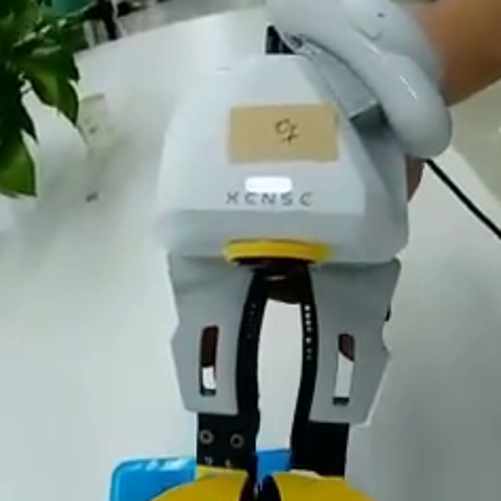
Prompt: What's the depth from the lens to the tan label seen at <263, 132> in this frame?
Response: 3.9 inches

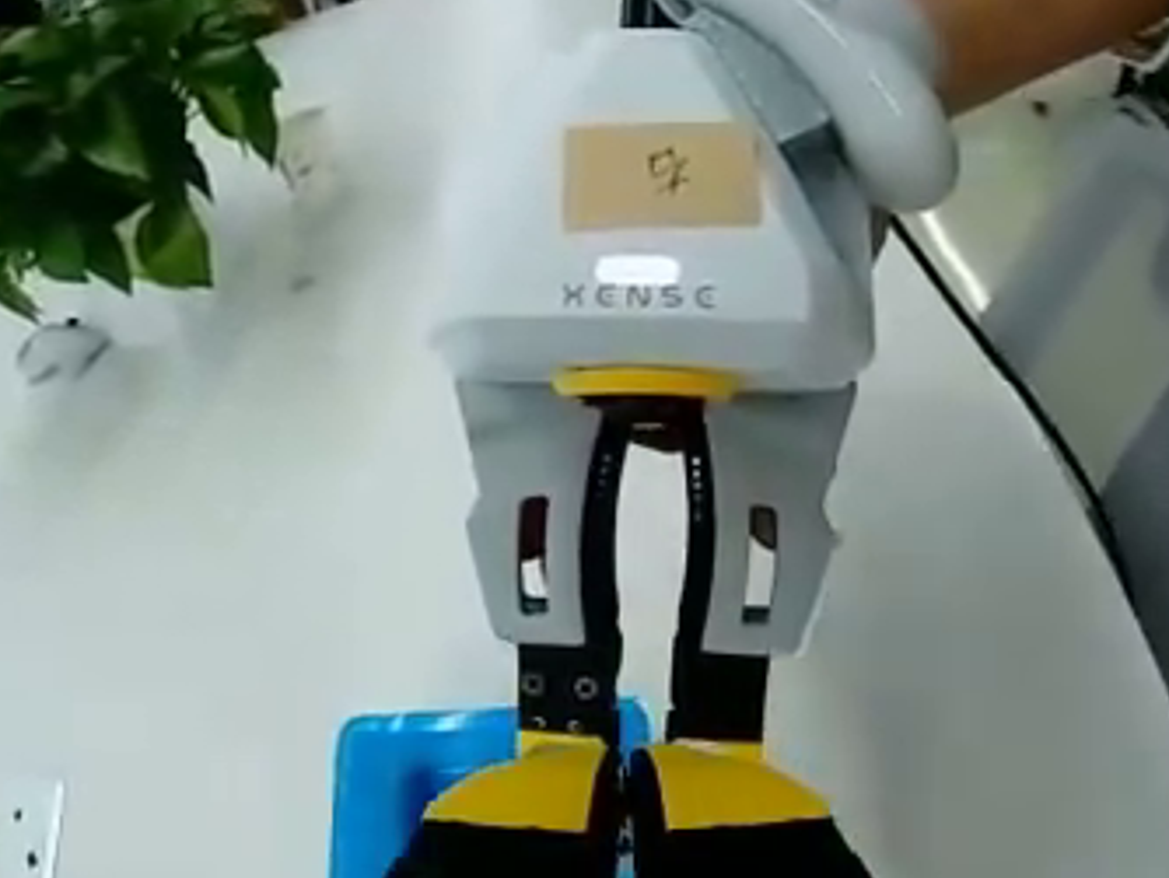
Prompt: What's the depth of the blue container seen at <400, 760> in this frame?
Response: 10.8 inches

